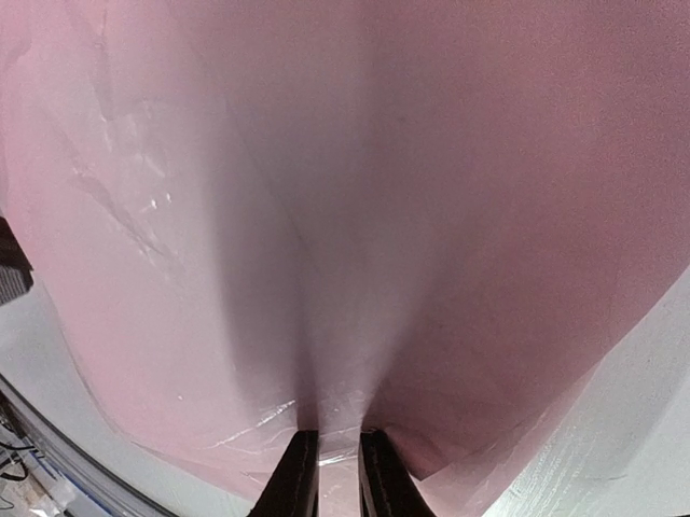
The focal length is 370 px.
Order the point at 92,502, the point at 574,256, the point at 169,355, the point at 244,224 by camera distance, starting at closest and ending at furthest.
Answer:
the point at 574,256 < the point at 244,224 < the point at 169,355 < the point at 92,502

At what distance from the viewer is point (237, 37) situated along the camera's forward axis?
0.212 ft

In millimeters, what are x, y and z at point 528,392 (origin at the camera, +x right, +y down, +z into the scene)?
(41, 29, 69)

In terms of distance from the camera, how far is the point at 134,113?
0.269 ft

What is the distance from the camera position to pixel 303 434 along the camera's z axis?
8.7cm

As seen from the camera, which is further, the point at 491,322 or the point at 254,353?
the point at 254,353

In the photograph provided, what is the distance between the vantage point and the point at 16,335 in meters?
0.196

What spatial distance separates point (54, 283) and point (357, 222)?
0.480 feet

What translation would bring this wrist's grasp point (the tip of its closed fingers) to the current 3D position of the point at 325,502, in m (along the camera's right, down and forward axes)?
(-0.007, 0.034, 0.018)

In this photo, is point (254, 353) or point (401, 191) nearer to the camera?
point (401, 191)

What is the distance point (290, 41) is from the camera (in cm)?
6.2

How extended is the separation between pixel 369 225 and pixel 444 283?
0.059ft

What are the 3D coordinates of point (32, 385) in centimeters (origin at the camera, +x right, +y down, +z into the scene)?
(-25.2, 10.5, 22.4)

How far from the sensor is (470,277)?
0.214 feet

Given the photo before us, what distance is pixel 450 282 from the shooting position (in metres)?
0.067

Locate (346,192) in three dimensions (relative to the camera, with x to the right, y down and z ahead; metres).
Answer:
(0.002, -0.012, 0.068)

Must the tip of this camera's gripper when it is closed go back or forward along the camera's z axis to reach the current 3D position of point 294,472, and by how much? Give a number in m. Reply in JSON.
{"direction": "back", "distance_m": 0.024}

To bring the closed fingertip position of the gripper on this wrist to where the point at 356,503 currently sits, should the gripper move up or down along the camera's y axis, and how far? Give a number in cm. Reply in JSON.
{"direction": "down", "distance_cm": 3.1}

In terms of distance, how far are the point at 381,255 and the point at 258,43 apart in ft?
0.160

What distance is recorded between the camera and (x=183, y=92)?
74mm

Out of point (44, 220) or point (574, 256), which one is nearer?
point (574, 256)

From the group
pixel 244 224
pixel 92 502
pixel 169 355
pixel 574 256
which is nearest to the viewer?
pixel 574 256

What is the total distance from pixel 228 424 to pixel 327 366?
0.052m

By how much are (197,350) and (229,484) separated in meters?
0.077

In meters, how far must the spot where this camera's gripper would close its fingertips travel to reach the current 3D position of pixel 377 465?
0.021

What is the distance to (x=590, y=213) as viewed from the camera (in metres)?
0.054
